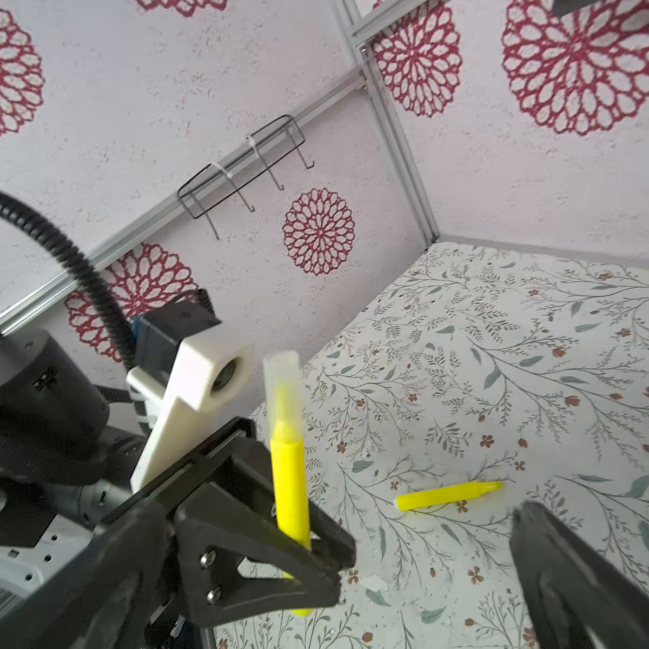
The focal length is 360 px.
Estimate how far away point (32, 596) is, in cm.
6.3
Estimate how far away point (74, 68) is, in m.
0.53
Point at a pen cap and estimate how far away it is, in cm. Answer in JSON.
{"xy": [280, 413], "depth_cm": 14.9}
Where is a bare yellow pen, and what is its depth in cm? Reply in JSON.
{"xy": [471, 490], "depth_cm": 39.9}
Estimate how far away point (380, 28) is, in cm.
63.1
